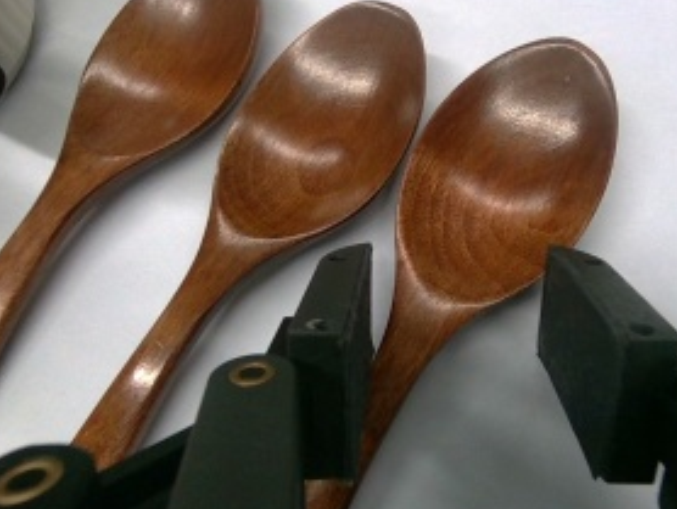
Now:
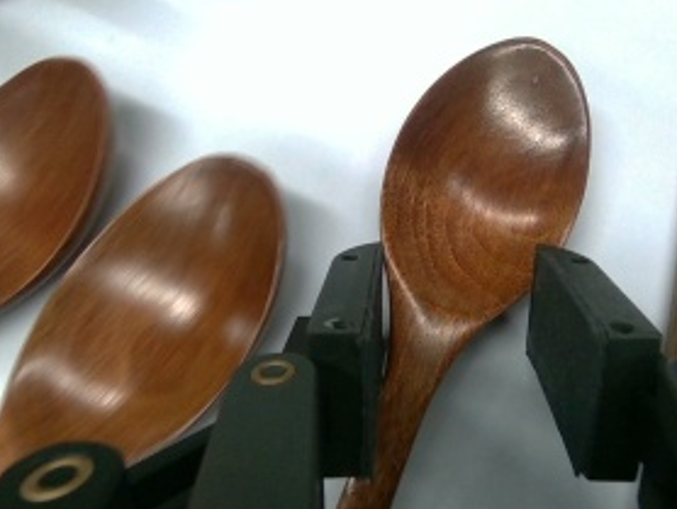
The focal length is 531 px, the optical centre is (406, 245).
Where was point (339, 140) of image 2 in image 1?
[440, 6]
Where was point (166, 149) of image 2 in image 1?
[294, 23]
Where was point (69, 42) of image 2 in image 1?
out of view
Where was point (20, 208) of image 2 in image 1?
[191, 63]
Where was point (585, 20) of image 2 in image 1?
out of view
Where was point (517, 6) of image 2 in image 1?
out of view
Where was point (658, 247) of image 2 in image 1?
out of view
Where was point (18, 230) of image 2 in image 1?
[192, 80]
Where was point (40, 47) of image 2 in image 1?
out of view
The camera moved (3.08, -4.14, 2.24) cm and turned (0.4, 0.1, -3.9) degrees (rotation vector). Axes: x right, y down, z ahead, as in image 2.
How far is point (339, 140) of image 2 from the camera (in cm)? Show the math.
Match in image 1: (440, 6)
Lens distortion: small
Without the rotation = (440, 6) rotated by (-0.4, -0.1, 3.9) degrees = (455, 13)
Disparity in y = 13 - 140 = -127 px
Pixels from centre = 13 - 245 = -232 px
Depth = (focal length * move down - pixels from centre * move ahead) / disparity = (531 * (-4.14) - (-232) * 2.24) / (-127) = (-2198.34 - (-519.68)) / (-127) = -1678.66 / (-127) = 13.2 cm
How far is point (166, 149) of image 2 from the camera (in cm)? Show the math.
Match in image 1: (294, 23)
Lens distortion: small
Without the rotation = (294, 23) rotated by (-0.4, -0.1, 3.9) degrees = (309, 20)
Disparity in x = 309 - 166 = 143 px
Pixels from centre = 309 - 406 = -97 px
Depth = (focal length * move right - pixels from centre * move ahead) / disparity = (531 * 3.08 - (-97) * 2.24) / 143 = (1635.48 - (-217.28)) / 143 = 1852.76 / 143 = 13.0 cm
